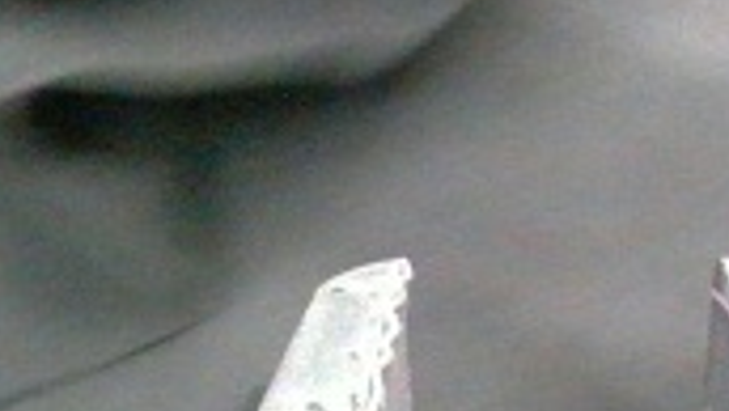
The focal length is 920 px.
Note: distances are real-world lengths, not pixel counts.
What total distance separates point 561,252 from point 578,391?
0.103 ft

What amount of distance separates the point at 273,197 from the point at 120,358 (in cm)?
4.8

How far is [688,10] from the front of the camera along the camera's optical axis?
0.197 metres

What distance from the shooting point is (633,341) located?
0.156 metres

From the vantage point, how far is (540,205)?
0.606 ft

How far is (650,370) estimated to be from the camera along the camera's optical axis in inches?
5.98

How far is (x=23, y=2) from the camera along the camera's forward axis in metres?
0.230

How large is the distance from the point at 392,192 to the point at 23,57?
9.0 cm

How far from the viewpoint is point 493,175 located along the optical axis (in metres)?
0.194

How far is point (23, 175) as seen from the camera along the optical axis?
220 millimetres

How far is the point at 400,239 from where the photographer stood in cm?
19.5

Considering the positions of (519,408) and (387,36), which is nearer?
(519,408)

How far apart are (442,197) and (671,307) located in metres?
0.057

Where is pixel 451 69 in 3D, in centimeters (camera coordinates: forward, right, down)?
(21.4, 2.1, -3.1)

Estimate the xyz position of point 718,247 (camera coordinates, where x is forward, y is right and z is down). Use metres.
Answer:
(0.163, 0.065, 0.008)

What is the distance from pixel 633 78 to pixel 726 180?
0.033 metres

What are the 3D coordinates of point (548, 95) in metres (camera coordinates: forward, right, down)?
(0.199, 0.040, -0.024)

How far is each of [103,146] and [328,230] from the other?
0.058 metres

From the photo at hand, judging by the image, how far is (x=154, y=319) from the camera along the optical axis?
20.5 cm
